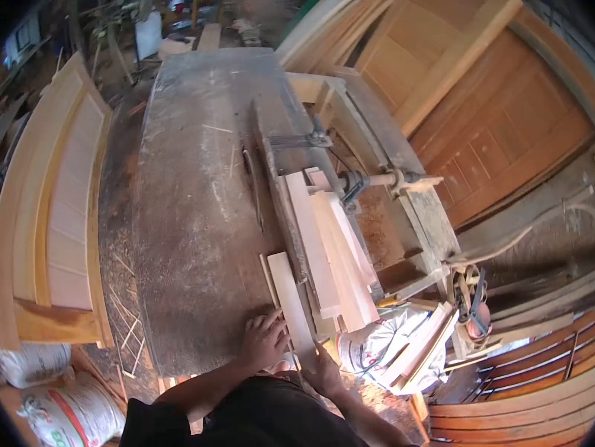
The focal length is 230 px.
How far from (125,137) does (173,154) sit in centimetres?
166.8

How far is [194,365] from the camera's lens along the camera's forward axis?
43.7 cm

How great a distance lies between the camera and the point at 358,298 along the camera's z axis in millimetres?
555

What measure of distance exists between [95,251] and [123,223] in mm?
321

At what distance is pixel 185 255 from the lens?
0.55 m

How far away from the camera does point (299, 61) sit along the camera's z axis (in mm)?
1863

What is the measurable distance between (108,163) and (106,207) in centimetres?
45.2

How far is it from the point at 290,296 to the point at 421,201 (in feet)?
2.94

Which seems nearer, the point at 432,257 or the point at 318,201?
the point at 318,201

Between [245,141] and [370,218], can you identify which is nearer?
[245,141]

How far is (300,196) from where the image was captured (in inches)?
25.63

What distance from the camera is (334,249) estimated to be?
59.6 cm

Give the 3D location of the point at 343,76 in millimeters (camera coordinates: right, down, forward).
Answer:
(347, -1143, 1481)

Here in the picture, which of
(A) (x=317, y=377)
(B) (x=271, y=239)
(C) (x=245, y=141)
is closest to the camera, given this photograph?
(A) (x=317, y=377)

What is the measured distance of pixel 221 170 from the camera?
684 millimetres

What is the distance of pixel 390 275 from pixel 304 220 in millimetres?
571

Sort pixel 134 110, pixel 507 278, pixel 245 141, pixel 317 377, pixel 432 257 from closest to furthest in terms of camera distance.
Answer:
pixel 317 377
pixel 245 141
pixel 432 257
pixel 507 278
pixel 134 110

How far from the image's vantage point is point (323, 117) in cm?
142.3

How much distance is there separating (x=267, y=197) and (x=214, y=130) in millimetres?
335

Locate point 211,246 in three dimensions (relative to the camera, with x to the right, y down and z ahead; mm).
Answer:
(-231, 59, 581)

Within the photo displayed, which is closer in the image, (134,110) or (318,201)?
(318,201)

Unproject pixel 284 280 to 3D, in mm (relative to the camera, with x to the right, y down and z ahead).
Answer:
(-35, 150, 589)

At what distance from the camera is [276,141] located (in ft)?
2.62
